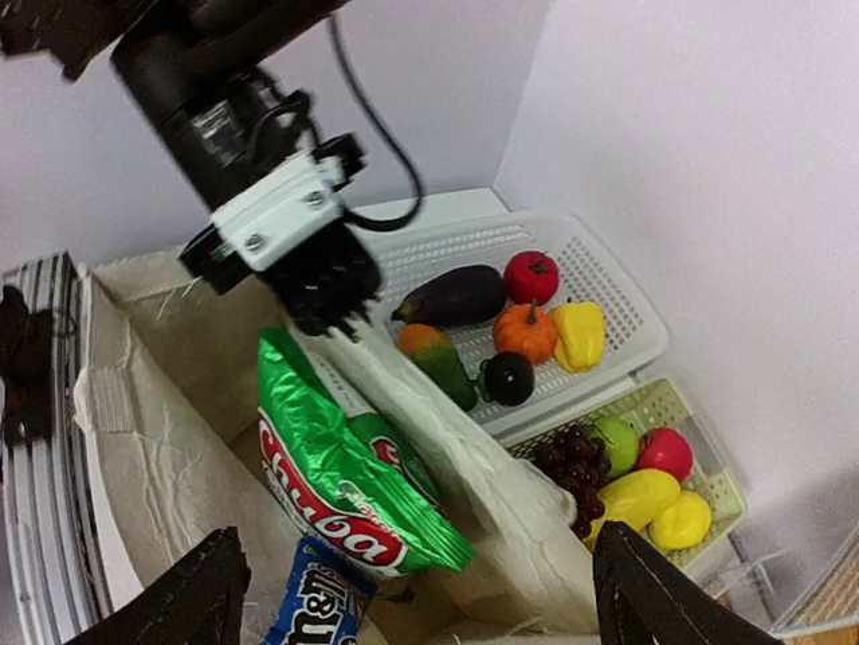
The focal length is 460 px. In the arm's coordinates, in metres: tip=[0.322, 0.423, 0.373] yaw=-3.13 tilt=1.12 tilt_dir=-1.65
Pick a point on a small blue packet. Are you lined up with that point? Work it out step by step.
Small blue packet: pixel (329, 597)
Spot straight below the gripper: (363, 601)
Error right in the picture ≈ -0.021 m
Error up in the picture ≈ 0.000 m
Picture right, in the arm's axes = (cos(yaw), sin(yaw)) = (cos(-3.13), sin(-3.13)) = (-1.000, -0.012)
Picture up, in the arm's axes = (-sin(yaw), cos(yaw)) = (0.012, -1.000)
Move = error right * picture right + error up * picture up = -0.021 * (-1.000, -0.012) + 0.000 * (0.012, -1.000) = (0.021, 0.000) m
Target = tip + move = (0.322, 0.423) + (0.021, 0.000) = (0.343, 0.423) m
Distance to move = sqrt(0.021^2 + 0.000^2) = 0.021 m
Lined up (within 0.02 m)? 0.021 >= 0.02, so no
